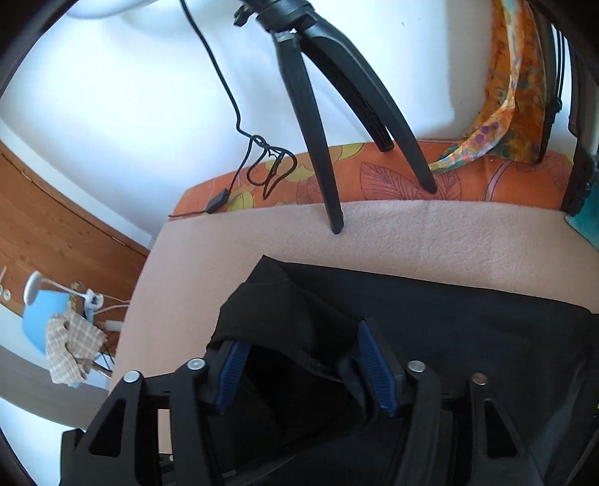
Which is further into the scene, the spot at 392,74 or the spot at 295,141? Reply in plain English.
The spot at 295,141 is the more distant one.
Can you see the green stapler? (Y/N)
N.
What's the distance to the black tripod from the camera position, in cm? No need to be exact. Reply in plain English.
I'd estimate 13 centimeters.
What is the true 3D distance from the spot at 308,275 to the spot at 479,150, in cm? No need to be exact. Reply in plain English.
It comes to 19 centimeters.
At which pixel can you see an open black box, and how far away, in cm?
I'd need a view that shows the open black box, and this one doesn't.
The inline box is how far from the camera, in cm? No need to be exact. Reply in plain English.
I'd estimate 31 centimeters.
